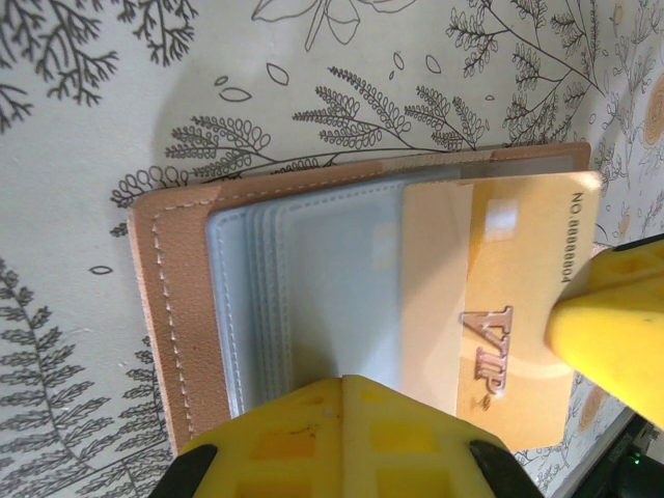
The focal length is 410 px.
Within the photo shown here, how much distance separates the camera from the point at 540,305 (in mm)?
112

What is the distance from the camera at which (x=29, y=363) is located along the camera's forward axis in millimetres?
65

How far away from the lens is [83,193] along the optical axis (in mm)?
64

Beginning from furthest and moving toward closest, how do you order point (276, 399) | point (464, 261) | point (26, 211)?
point (464, 261) > point (276, 399) > point (26, 211)

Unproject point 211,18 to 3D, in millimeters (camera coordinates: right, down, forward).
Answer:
(-22, -40, 70)

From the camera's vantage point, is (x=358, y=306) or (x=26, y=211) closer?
(x=26, y=211)

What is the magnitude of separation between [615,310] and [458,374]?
0.142 ft

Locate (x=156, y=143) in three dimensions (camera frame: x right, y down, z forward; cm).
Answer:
(-3.1, -1.8, 6.9)

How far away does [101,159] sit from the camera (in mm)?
65

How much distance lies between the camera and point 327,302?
0.088 meters

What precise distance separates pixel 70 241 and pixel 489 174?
0.351 feet

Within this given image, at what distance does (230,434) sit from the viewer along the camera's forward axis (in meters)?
0.067

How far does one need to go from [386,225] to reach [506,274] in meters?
0.039

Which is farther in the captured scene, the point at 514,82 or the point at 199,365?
the point at 514,82

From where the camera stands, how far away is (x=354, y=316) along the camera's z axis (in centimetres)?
9.4

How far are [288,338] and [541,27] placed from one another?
13.2 centimetres

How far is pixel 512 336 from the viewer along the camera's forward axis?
0.114 meters

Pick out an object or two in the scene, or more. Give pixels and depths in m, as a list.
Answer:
- card [498, 301]: 0.110 m
- holder [188, 312]: 0.076 m
